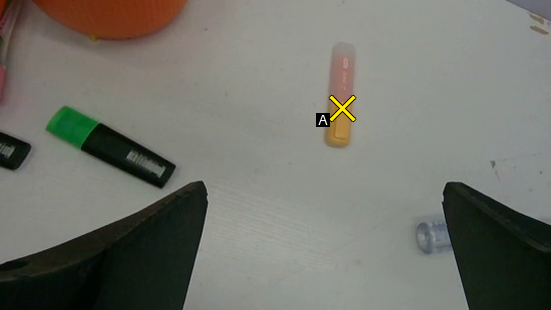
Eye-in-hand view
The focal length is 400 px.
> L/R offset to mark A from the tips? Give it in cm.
Right: 1.7 cm.
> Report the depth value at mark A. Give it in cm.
41.0 cm.
